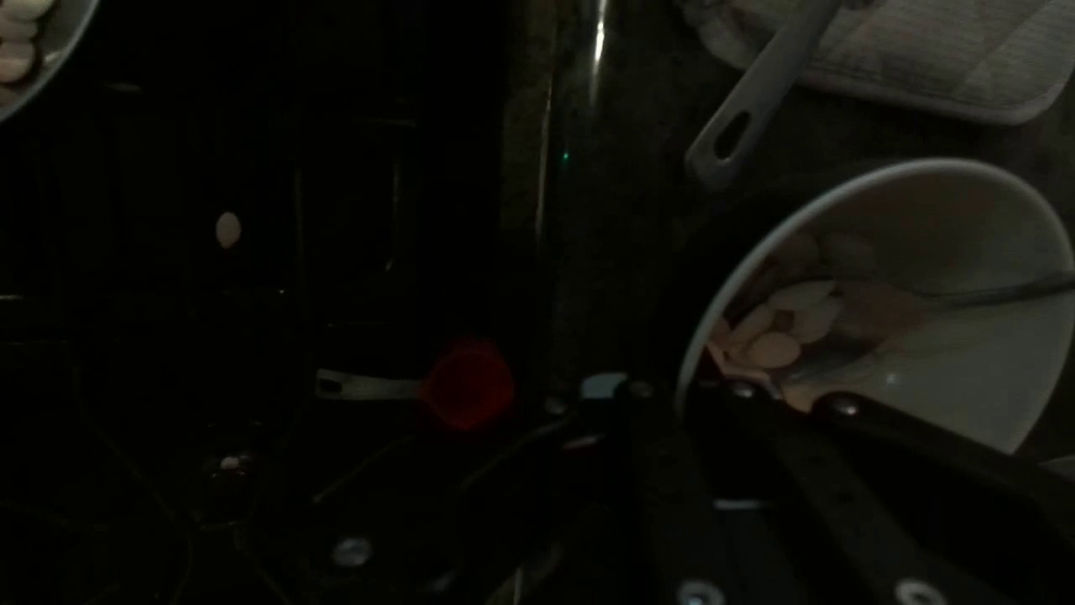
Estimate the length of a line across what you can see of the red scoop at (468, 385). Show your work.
Real span ≈ 5.6 cm
Edges: (432, 415), (503, 357)
Span in pixels = √((503 - 432)² + (415 - 357)²) = 92 px
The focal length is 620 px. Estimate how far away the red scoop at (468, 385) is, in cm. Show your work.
Depth = focal length × real span / span in pixels = 620 × 5.6 / 92 = 37.7 cm
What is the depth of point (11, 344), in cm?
29.3
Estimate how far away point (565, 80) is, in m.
0.222
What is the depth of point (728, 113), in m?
0.225
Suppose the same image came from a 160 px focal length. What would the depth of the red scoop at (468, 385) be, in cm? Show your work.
Depth = focal length × real span / span in pixels = 160 × 5.6 / 92 = 9.7 cm
